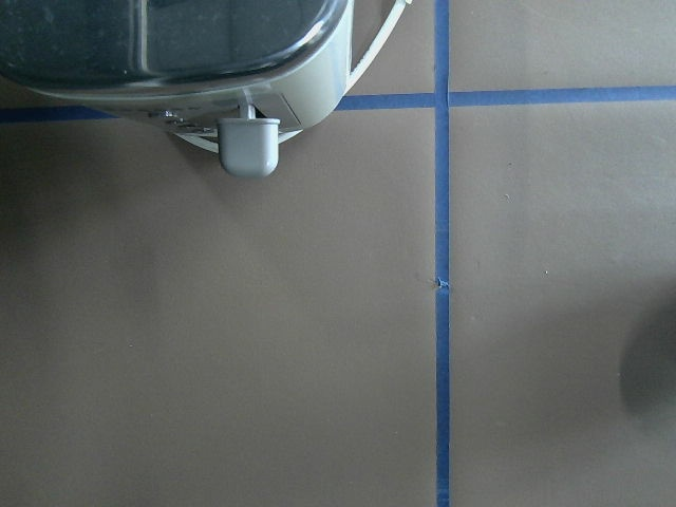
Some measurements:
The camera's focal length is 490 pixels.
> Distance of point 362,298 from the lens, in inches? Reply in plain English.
From the lens, point 362,298 is about 14.5 in away.
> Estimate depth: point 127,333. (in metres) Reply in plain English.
Point 127,333 lies at roughly 0.374 m from the camera.
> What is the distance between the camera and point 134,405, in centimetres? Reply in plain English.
Seen from the camera, point 134,405 lies at a depth of 38.2 cm.
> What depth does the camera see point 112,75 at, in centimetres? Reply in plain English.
Along the camera's viewing axis, point 112,75 is 17.3 cm out.
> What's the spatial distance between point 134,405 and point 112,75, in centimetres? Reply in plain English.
The real-world distance between point 134,405 and point 112,75 is approximately 28.6 cm.
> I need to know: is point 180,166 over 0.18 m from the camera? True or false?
true
